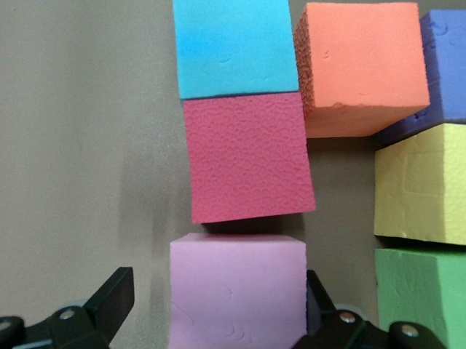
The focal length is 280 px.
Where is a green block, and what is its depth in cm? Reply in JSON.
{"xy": [422, 297], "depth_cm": 14.7}
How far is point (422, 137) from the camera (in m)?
0.15
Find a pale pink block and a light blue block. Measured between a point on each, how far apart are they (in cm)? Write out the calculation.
Pale pink block: pixel (237, 291), depth ~ 12.8 cm
Light blue block: pixel (233, 48), depth ~ 14.3 cm
Gap across the image ~ 11.8 cm
Depth gap = 14.3 - 12.8 = 1.5 cm
Straight-line distance = sqrt(gap across the image**2 + depth gap**2) = sqrt(11.8**2 + 1.5**2) = 11.9 cm
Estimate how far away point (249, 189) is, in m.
0.13
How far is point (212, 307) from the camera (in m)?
0.13
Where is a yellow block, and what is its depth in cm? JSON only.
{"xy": [422, 182], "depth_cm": 15.1}
